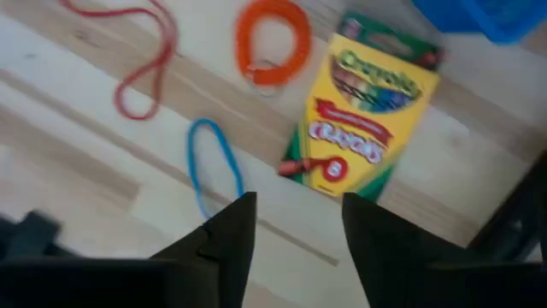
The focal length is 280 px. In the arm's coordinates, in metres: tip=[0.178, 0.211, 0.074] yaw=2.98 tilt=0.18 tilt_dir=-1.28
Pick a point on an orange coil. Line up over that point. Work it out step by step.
Orange coil: pixel (274, 76)
Going straight down, the gripper lands at: (299, 160)
Error right in the picture ~ -0.017 m
Error up in the picture ~ 0.055 m
Picture right, in the arm's axes = (cos(yaw), sin(yaw)) = (cos(2.98), sin(2.98)) = (-0.987, 0.161)
Picture up, in the arm's axes = (-sin(yaw), cos(yaw)) = (-0.161, -0.987)
Move = error right * picture right + error up * picture up = -0.017 * (-0.987, 0.161) + 0.055 * (-0.161, -0.987) = (0.008, -0.057) m
New position = tip + move = (0.178, 0.211) + (0.008, -0.057) = (0.186, 0.154) m
Distance to move = sqrt(0.008**2 + (-0.057)**2) = 0.058 m
Already lined up (within 0.02 m)? 0.058 >= 0.02, so no
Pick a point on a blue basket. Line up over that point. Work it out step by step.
Blue basket: pixel (504, 18)
Going straight down, the gripper lands at: (299, 160)
Error right in the picture ~ 0.091 m
Error up in the picture ~ 0.077 m
Picture right, in the arm's axes = (cos(yaw), sin(yaw)) = (cos(2.98), sin(2.98)) = (-0.987, 0.161)
Picture up, in the arm's axes = (-sin(yaw), cos(yaw)) = (-0.161, -0.987)
Move = error right * picture right + error up * picture up = 0.091 * (-0.987, 0.161) + 0.077 * (-0.161, -0.987) = (-0.102, -0.061) m
New position = tip + move = (0.178, 0.211) + (-0.102, -0.061) = (0.076, 0.150) m
Distance to move = sqrt((-0.102)**2 + (-0.061)**2) = 0.119 m
Already lined up (within 0.02 m)? 0.119 >= 0.02, so no
